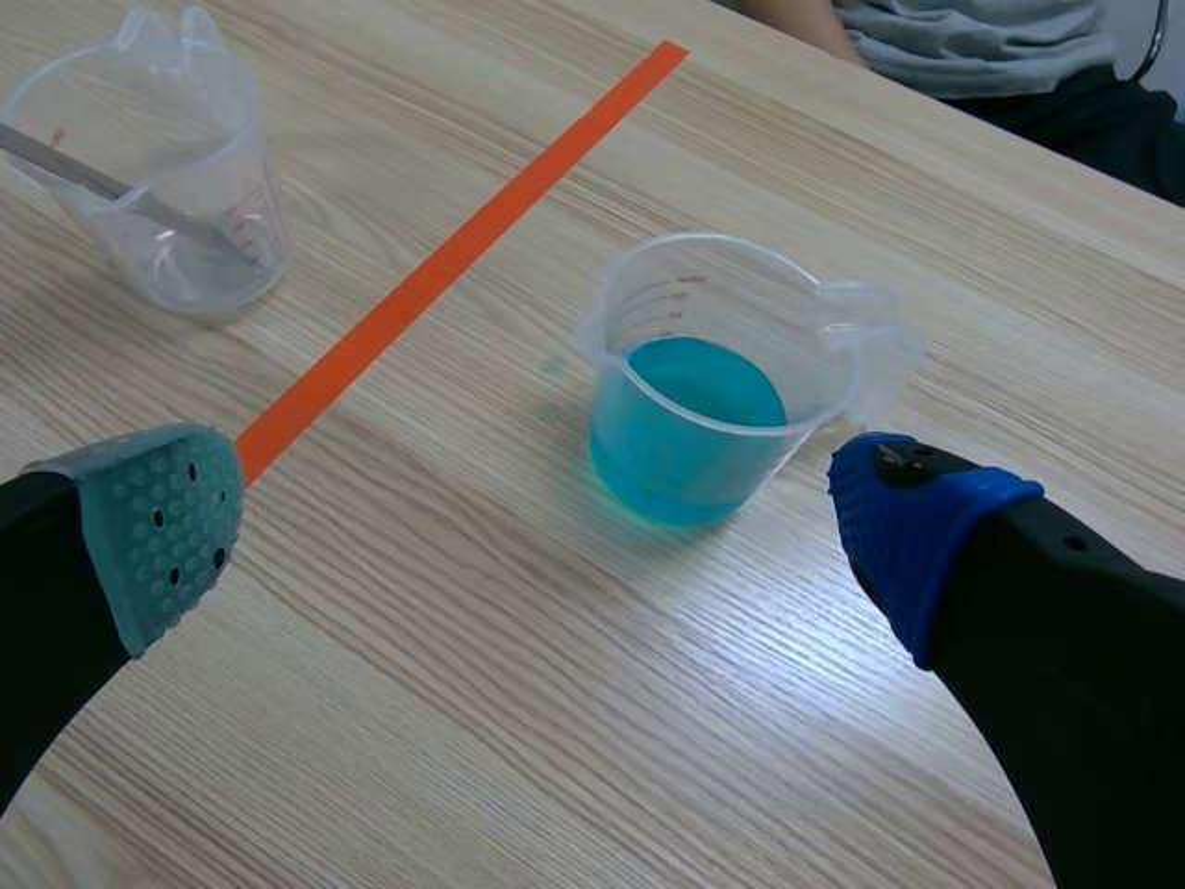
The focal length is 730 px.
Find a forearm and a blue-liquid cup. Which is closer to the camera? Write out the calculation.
Forearm: pixel (828, 32), depth: about 67.7 cm
Blue-liquid cup: pixel (723, 350), depth: about 31.0 cm
Depths: 31.0 < 67.7
Closer to the camera: blue-liquid cup
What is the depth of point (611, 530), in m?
0.30
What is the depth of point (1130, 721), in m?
0.06
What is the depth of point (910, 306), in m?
0.38
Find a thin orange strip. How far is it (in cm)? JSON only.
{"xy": [289, 415], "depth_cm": 31.4}
